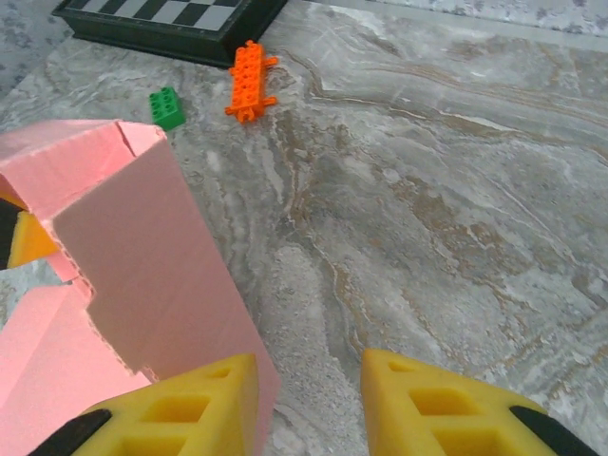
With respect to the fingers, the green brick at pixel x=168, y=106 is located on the left.
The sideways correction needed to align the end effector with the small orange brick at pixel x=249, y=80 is 2.4 inches to the left.
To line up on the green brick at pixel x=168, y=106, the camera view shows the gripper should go up.
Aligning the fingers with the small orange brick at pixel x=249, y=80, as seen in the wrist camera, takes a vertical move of 1.8 inches up.
